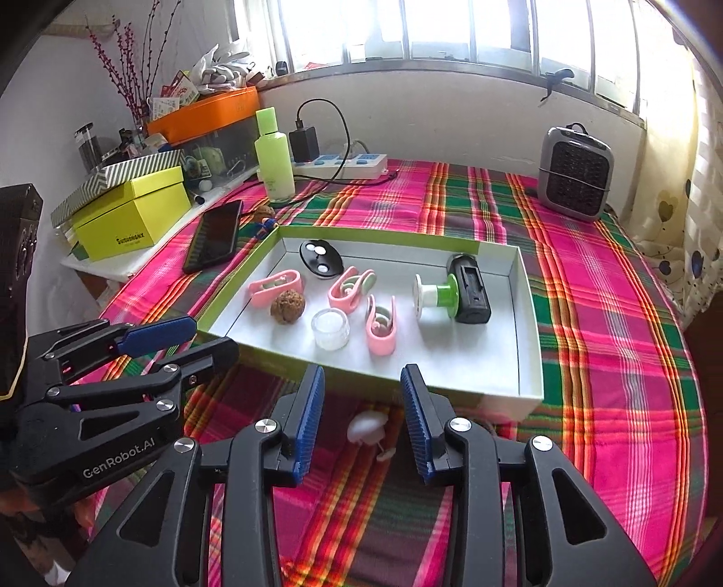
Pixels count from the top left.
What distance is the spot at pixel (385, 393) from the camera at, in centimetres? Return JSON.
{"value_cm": 15.9}
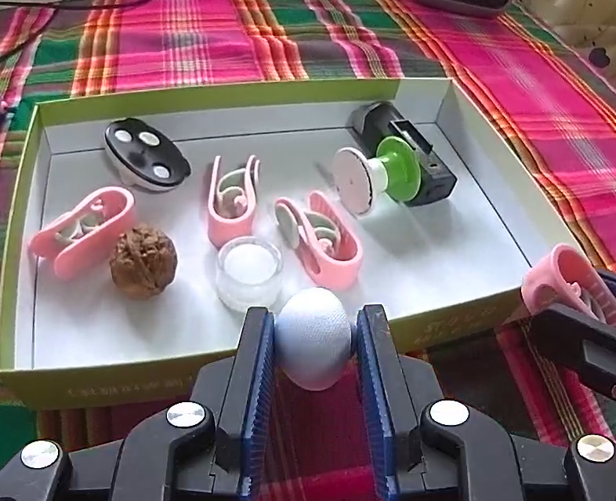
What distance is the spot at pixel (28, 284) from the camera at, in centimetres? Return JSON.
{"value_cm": 17.6}
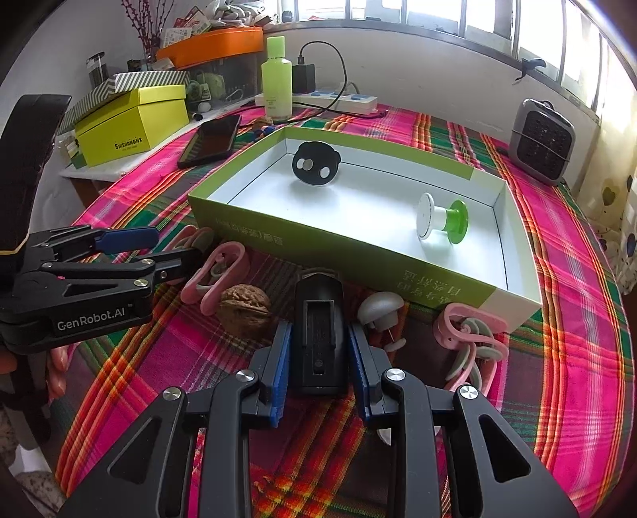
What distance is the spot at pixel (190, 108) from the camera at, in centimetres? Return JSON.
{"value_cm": 47.8}
